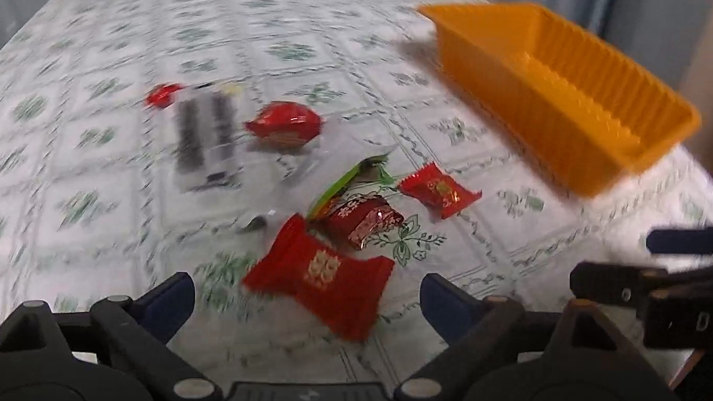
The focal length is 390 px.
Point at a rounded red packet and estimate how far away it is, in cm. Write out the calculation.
Position in the image: (283, 125)
Opposite edges: (265, 143), (308, 107)
Size in the image = √((308 − 265)² + (143 − 107)²) = 56 px
Real size ≈ 4.0 cm
Depth = focal length × real size ÷ size in the image = 390 × 4.0 ÷ 56 = 27.9 cm
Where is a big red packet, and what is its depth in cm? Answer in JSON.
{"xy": [321, 277], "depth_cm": 18.5}
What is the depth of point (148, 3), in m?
0.55
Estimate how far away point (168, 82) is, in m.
0.36
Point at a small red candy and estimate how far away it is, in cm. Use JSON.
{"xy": [439, 190], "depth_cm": 23.9}
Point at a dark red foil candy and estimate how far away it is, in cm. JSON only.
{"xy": [363, 216], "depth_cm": 22.8}
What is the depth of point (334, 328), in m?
0.19
